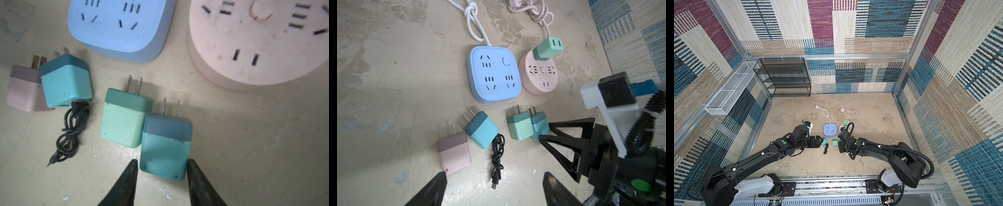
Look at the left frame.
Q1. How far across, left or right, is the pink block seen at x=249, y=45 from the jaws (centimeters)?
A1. 6cm right

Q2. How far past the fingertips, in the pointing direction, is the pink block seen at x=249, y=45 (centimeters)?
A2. 3cm

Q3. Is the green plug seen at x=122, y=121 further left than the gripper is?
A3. Yes

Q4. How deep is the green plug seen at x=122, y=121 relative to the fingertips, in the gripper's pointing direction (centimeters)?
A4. 2cm

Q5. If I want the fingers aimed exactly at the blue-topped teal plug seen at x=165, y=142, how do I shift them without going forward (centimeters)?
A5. 0cm right and 2cm up

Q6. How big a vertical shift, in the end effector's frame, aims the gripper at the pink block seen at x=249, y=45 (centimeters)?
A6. 8cm up

